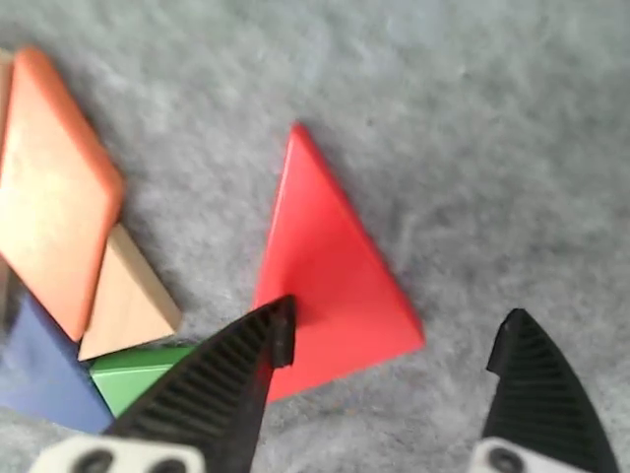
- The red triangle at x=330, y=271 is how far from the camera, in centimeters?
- 11.5 cm from the camera.
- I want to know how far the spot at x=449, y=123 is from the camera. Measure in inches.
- The camera is 3.8 in from the spot at x=449, y=123.
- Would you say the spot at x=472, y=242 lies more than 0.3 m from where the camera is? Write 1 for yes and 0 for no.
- 0
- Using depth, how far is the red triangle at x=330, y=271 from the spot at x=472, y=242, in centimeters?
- I'd say 3.6 cm.
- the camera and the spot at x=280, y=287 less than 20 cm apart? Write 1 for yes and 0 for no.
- 1
